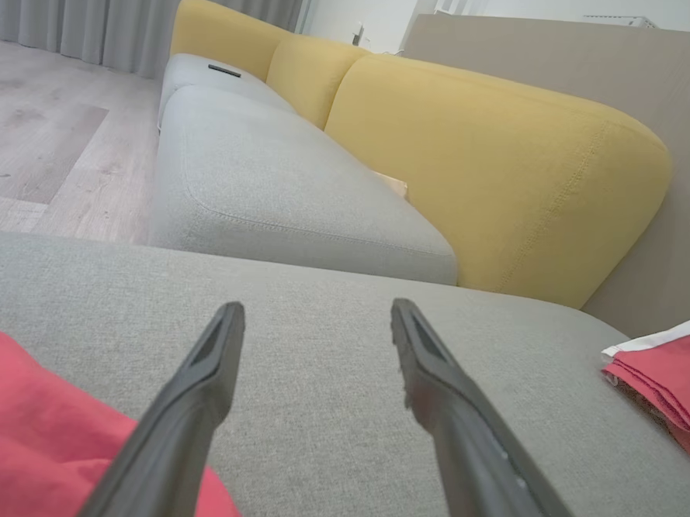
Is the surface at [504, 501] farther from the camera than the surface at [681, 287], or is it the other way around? the surface at [681, 287]
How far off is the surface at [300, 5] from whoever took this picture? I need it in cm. approx. 325.9 centimetres
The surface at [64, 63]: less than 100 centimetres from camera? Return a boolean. false
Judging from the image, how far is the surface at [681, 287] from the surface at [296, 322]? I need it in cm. approx. 84.7 centimetres
